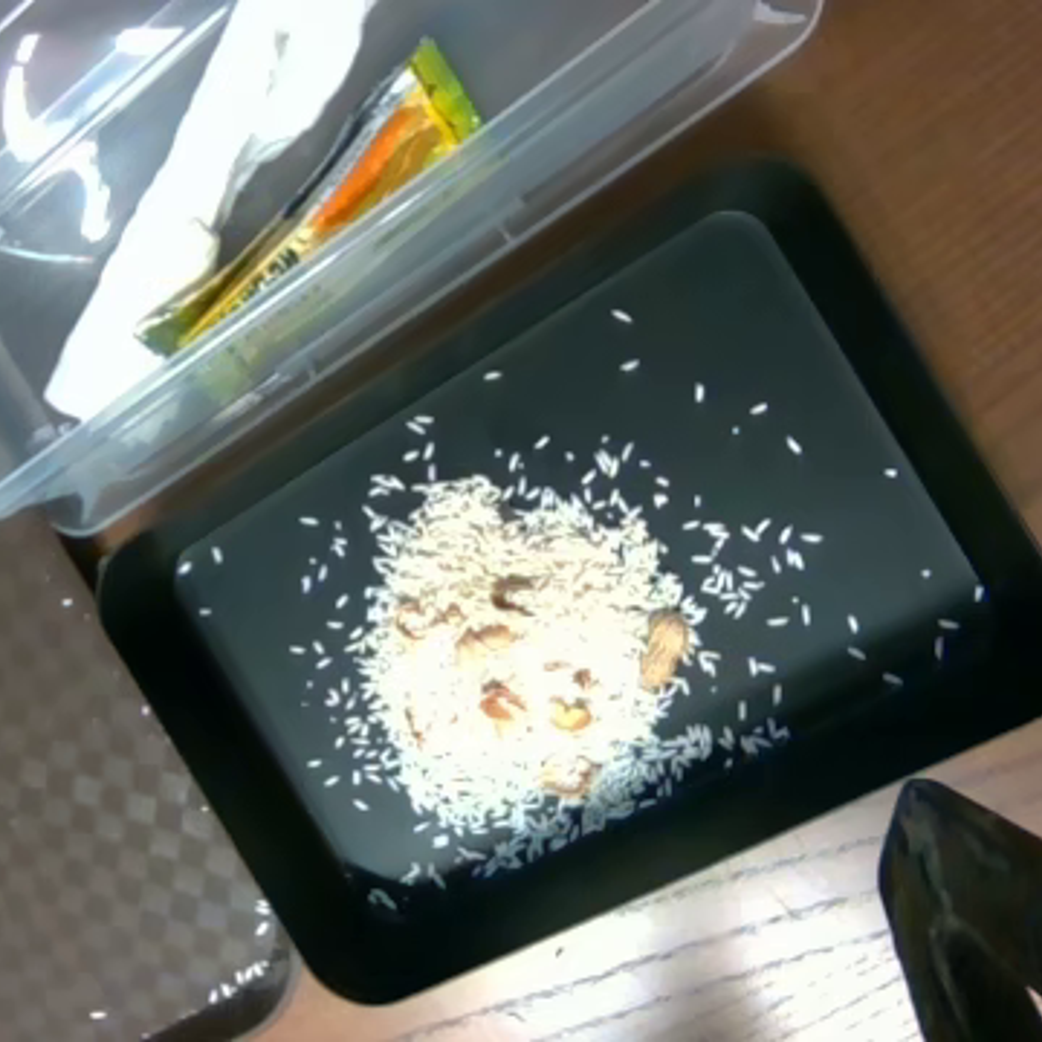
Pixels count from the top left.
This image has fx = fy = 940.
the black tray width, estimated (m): 0.199
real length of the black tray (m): 0.283
